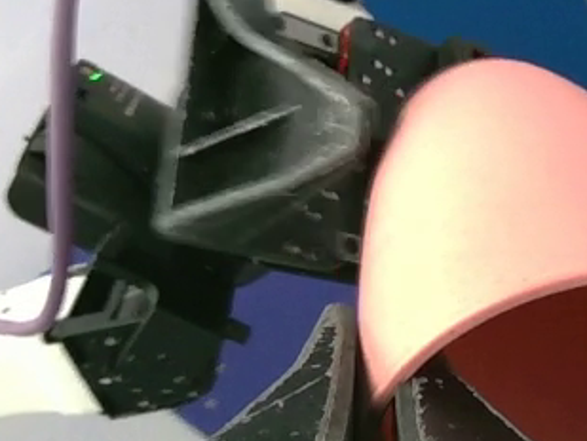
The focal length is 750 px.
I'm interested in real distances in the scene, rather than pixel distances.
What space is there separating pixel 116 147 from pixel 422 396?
23.6cm

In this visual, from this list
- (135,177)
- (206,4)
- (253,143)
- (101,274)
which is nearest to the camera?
(253,143)

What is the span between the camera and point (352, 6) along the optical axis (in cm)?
30.8

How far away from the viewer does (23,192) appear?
32.7 cm

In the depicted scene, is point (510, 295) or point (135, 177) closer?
point (510, 295)

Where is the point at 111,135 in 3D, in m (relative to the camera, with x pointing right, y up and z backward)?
(-0.071, 0.033, -0.308)

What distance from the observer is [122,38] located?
2.488 ft

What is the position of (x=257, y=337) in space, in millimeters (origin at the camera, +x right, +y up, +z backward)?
(-35, -119, -771)

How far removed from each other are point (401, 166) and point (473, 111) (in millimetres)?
20

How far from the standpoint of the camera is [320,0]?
0.297 metres

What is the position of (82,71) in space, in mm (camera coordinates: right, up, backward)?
(-83, 60, -311)

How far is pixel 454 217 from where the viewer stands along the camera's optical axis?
0.122 meters

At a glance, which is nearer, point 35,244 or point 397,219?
point 397,219

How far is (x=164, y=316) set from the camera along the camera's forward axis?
33.8cm

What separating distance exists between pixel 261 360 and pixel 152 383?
1.360ft

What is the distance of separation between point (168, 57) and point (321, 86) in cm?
62.0

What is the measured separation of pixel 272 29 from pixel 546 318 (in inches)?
4.73

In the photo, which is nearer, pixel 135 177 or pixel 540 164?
pixel 540 164

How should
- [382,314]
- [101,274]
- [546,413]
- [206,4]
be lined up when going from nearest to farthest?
1. [382,314]
2. [546,413]
3. [206,4]
4. [101,274]

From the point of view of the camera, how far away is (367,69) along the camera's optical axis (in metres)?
0.273

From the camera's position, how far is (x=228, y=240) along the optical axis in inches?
8.84

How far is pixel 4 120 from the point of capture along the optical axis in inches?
29.39

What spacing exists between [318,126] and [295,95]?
0.018 metres
